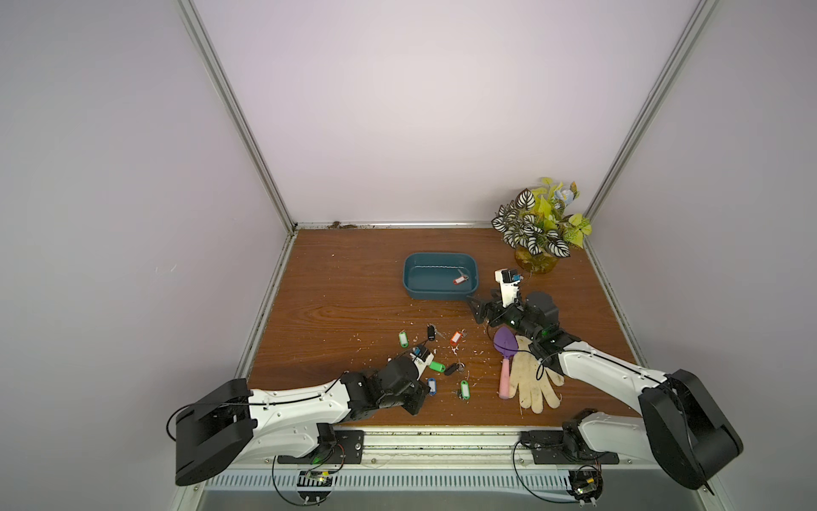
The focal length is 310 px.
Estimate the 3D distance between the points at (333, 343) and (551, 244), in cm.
70.7
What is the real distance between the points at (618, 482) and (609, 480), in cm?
2.2
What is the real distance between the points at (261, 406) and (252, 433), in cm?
4.2
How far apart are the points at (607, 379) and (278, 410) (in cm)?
54.4
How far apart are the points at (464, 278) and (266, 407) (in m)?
0.729
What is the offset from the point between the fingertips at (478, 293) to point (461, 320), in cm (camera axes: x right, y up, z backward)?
-3.2, -10.4, -12.6
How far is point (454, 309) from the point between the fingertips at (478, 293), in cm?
17.3
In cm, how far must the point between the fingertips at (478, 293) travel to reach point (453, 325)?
17.3
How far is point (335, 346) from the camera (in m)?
0.930
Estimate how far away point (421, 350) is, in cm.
74.6
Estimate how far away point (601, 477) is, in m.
0.709
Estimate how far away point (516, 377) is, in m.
0.855
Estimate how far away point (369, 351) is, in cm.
91.7
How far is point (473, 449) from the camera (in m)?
0.766
